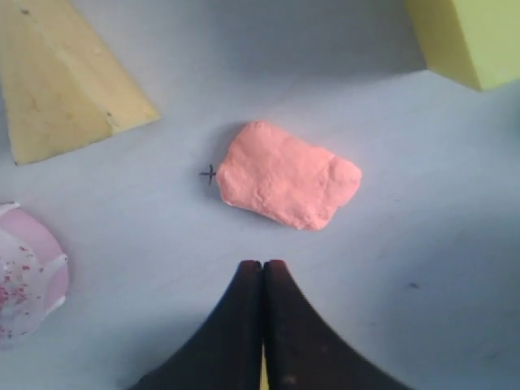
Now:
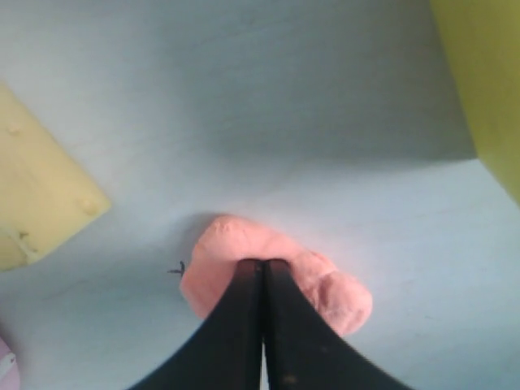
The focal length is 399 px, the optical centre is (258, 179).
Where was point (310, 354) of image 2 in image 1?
on the gripper
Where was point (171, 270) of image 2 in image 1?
[202, 173]
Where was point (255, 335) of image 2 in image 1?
on the gripper
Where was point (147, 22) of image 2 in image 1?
out of view
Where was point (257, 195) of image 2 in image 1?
[269, 105]
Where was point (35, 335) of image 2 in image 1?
[88, 238]
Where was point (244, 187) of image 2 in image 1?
[259, 99]
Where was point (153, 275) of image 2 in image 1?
[188, 177]
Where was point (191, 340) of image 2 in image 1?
on the gripper
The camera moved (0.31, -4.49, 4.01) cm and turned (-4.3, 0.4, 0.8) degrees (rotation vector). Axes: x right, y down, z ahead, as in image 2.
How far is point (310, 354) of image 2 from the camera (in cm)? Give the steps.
In image 1: it moves with the camera, so can't triangulate
Depth by eye ≈ 7.1 cm
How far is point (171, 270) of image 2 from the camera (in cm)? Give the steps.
In image 1: (202, 173)
Lens distortion: small
Without the rotation = (202, 173) rotated by (4.3, -0.4, -0.8) degrees = (199, 144)
Parallax in y = 144 − 270 = -126 px
Pixels from centre = 144 − 179 = -35 px
Depth = (focal length × move down − pixels from centre × move ahead) / parallax = (399 × (-4.49) − (-35) × 4.01) / (-126) = (-1791.51 − (-140.35)) / (-126) = -1651.16 / (-126) = 13.1 cm
